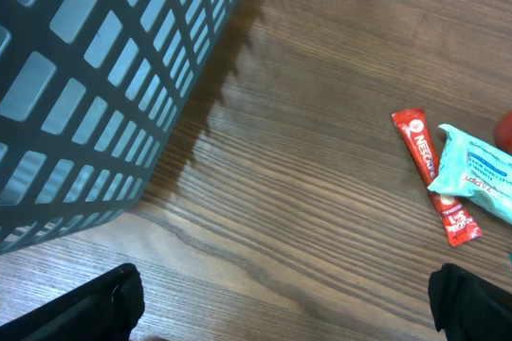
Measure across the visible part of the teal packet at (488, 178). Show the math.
Real size: about 6.1 cm
Edges: (478, 204), (501, 151)
Size in pixels = sqrt((501 - 478)^2 + (204 - 151)^2) = 58 px
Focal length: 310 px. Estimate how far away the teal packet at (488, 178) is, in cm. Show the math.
Depth = focal length * real size / size in pixels = 310 * 6.1 / 58 = 32.6 cm
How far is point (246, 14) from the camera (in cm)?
35.2
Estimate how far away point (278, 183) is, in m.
0.325
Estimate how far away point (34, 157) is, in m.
0.145
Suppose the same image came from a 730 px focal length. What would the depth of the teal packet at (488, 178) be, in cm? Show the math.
Depth = focal length * real size / size in pixels = 730 * 6.1 / 58 = 76.8 cm
